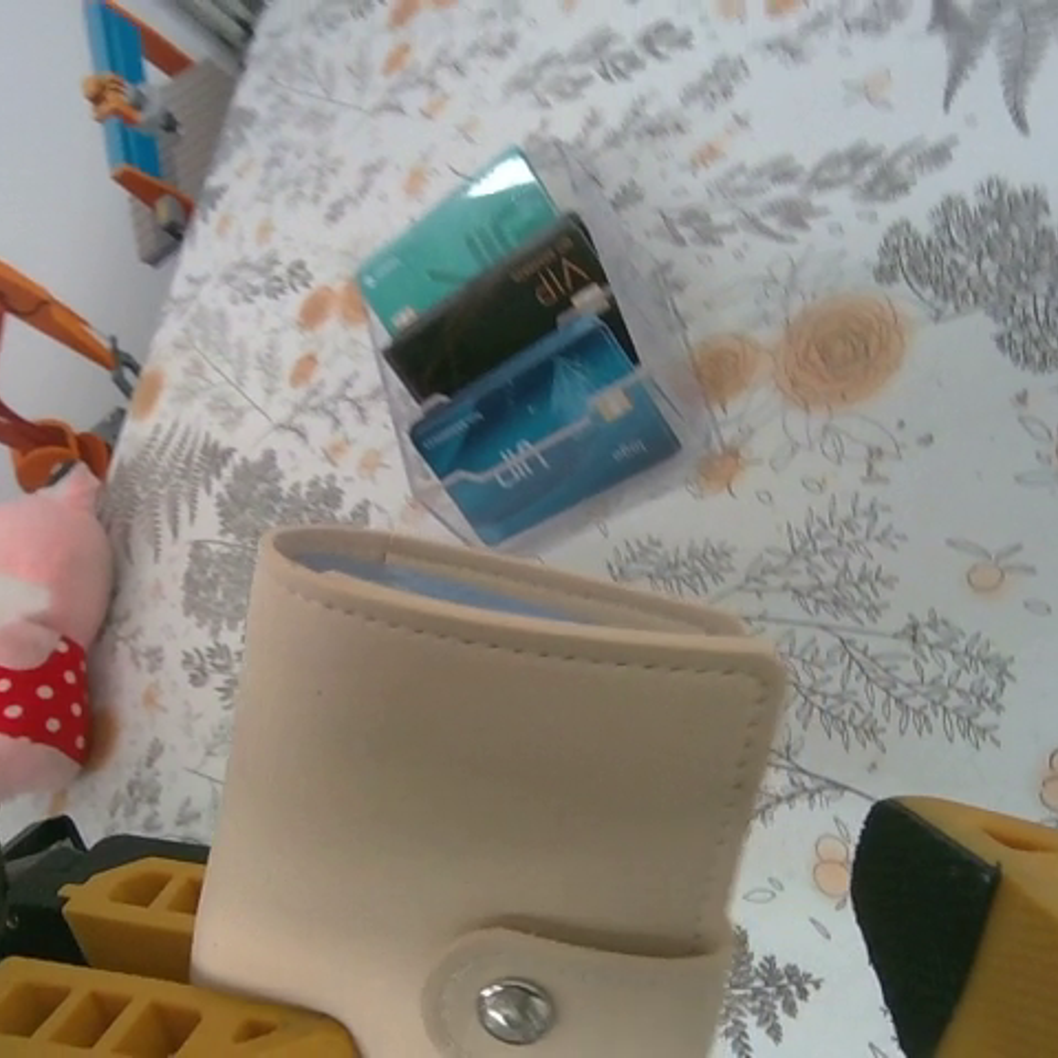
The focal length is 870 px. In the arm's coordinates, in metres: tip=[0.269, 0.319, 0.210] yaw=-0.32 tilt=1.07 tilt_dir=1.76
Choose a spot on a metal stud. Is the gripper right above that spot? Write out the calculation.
Metal stud: pixel (514, 1008)
Going straight down, the gripper lands at: (546, 852)
Offset right in the picture ≈ -0.012 m
Offset up in the picture ≈ -0.019 m
Picture right, in the arm's axes = (cos(yaw), sin(yaw)) = (cos(-0.32), sin(-0.32)) = (0.949, -0.315)
Picture up, in the arm's axes = (-sin(yaw), cos(yaw)) = (0.315, 0.949)
Move = offset right * picture right + offset up * picture up = -0.012 * (0.949, -0.315) + (-0.019) * (0.315, 0.949) = (-0.017, -0.014) m
Target = tip + move = (0.269, 0.319) + (-0.017, -0.014) = (0.252, 0.305) m
Length of the move = sqrt((-0.017)^2 + (-0.014)^2) = 0.022 m
Lined up (within 0.02 m)? 0.022 >= 0.02, so no
